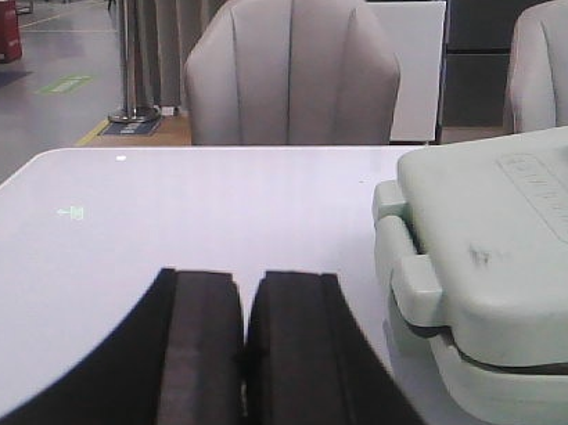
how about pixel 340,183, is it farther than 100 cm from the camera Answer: No.
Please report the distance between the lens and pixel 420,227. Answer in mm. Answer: 449 mm.
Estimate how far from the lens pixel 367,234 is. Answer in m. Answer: 0.666 m.
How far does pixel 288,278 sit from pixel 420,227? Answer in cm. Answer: 35.1 cm.
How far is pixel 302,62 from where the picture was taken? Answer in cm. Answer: 159.5 cm.
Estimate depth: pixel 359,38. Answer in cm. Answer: 151.6 cm.
